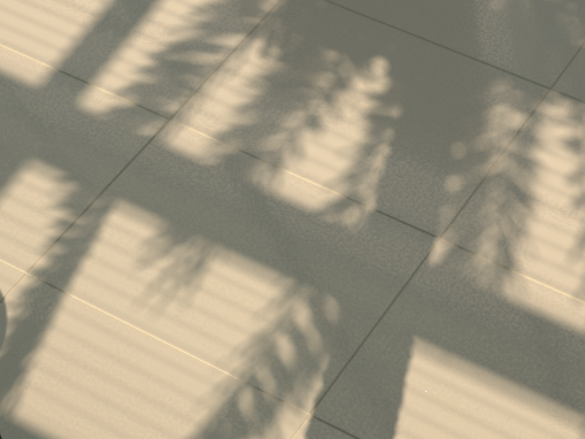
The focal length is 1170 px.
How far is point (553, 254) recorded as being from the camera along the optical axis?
13.0 ft

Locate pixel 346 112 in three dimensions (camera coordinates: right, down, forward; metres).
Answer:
(0.20, -0.38, 4.51)

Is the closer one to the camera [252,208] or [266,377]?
[266,377]

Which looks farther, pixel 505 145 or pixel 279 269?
pixel 505 145

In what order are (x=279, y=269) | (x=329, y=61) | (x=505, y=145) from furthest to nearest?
1. (x=329, y=61)
2. (x=505, y=145)
3. (x=279, y=269)

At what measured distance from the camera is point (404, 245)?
406 cm

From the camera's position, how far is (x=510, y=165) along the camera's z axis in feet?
14.0

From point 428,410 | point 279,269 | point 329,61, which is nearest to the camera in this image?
point 428,410

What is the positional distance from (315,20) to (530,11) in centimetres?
83

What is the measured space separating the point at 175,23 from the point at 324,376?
69.5 inches

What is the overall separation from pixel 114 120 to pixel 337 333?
4.21 feet

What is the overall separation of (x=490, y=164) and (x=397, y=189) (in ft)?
1.14

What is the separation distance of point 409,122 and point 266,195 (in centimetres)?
61

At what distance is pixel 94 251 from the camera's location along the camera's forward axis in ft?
13.7

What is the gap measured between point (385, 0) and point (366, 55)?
31 centimetres

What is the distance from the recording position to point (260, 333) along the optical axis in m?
3.87

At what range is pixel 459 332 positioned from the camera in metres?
3.80

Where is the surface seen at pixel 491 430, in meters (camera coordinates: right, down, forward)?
(0.61, 0.63, 3.54)

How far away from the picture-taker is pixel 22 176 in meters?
4.43

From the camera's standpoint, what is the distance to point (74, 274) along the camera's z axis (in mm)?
4111

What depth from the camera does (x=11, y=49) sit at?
4.89m

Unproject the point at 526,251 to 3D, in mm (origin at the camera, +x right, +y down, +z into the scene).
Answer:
(788, 99, 3996)
